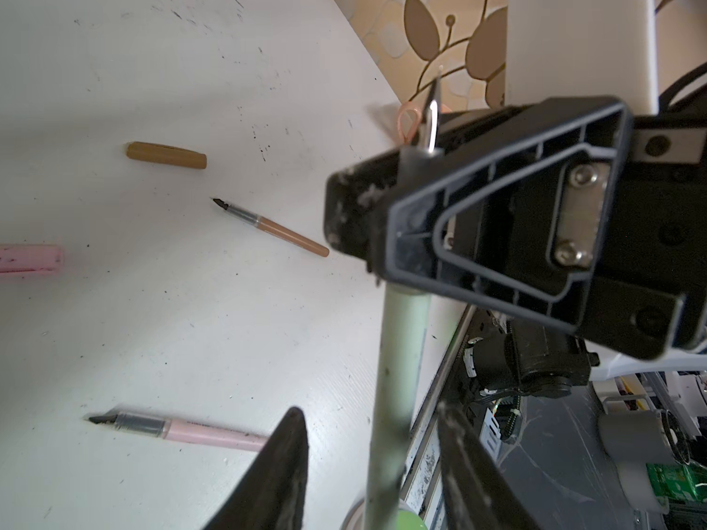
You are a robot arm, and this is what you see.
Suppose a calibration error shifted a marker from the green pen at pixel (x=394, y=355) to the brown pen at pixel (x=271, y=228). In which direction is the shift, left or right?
left
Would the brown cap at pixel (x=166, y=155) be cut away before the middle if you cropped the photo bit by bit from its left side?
yes
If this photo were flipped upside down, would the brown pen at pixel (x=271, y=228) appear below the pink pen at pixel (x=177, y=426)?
yes
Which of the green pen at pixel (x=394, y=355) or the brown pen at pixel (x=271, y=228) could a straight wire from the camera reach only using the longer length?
the brown pen
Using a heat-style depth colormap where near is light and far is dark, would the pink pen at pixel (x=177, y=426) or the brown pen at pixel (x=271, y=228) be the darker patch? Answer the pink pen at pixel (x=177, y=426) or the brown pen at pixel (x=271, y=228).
the brown pen
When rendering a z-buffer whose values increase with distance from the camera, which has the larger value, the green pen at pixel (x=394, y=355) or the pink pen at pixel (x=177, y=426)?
the pink pen
